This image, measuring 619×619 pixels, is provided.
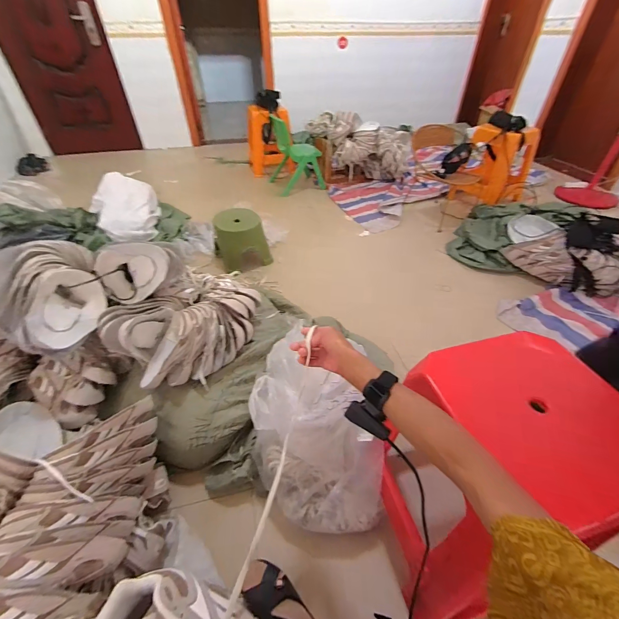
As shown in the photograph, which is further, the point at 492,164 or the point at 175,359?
the point at 492,164

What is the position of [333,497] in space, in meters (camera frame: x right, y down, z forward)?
(0.057, 0.445, 0.729)

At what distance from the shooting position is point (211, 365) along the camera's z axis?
34.55 inches

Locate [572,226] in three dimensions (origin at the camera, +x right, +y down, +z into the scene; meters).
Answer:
(1.384, -0.437, 1.623)

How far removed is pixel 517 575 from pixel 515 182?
264.3 cm

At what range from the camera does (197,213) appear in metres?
2.333

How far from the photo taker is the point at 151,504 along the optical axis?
0.769m

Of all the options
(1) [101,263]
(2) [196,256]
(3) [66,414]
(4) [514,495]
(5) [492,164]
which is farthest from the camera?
(5) [492,164]

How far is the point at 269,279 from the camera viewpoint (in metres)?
1.527

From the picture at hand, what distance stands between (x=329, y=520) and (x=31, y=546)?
1.848ft

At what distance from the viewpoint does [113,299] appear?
0.966 metres

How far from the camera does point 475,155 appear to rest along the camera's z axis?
86.60 inches

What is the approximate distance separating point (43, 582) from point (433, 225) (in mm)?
2130

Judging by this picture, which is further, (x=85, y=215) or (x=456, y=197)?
(x=456, y=197)

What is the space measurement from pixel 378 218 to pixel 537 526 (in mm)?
1999

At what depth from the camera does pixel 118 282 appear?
3.284 ft

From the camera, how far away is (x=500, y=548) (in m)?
0.256

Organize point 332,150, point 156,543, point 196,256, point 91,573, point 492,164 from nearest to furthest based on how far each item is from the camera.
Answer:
point 91,573, point 156,543, point 196,256, point 492,164, point 332,150

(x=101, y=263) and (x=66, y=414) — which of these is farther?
(x=101, y=263)

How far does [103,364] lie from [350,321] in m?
0.930

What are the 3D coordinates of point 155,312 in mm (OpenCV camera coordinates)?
(-442, 8, 885)

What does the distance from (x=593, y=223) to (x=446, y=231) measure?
67.8 centimetres

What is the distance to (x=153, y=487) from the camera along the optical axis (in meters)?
0.770
